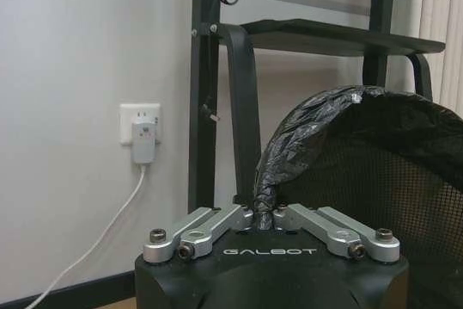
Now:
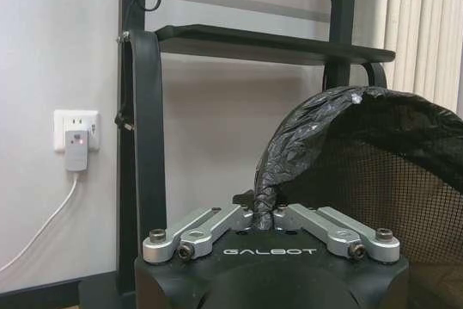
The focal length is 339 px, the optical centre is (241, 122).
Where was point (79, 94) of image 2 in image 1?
[143, 87]
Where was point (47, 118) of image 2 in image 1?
[114, 111]
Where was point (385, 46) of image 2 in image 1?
[419, 38]
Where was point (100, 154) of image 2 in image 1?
[161, 146]
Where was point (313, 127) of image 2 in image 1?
moved
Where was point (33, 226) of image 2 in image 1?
[101, 219]
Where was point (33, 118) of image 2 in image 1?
[102, 112]
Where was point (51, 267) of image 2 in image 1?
[117, 258]
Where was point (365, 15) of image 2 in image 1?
[400, 8]
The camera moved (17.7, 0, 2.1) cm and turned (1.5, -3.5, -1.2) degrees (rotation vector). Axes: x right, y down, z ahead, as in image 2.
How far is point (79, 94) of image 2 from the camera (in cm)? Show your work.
Same point in image 1: (143, 87)
Lens distortion: small
Corrected for the turn = (143, 87) rotated by (-1.5, 3.5, 1.2) degrees = (166, 95)
Shift in x = 166 - 79 = 87 px
Pixels from centre = 166 - 241 = -75 px
Depth = (focal length × move right - pixels from centre × move ahead) / shift = (339 × 17.7 - (-75) × 2.1) / 87 = (6000.3 - (-157.5)) / 87 = 6157.8 / 87 = 70.8 cm
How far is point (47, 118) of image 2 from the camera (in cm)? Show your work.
Same point in image 1: (114, 111)
Lens distortion: small
Corrected for the turn = (114, 111) rotated by (-1.5, 3.5, 1.2) degrees = (137, 118)
Shift in x = 137 - 47 = 90 px
Pixels from centre = 137 - 241 = -104 px
Depth = (focal length × move right - pixels from centre × move ahead) / shift = (339 × 17.7 - (-104) × 2.1) / 90 = (6000.3 - (-218.4)) / 90 = 6218.7 / 90 = 69.1 cm
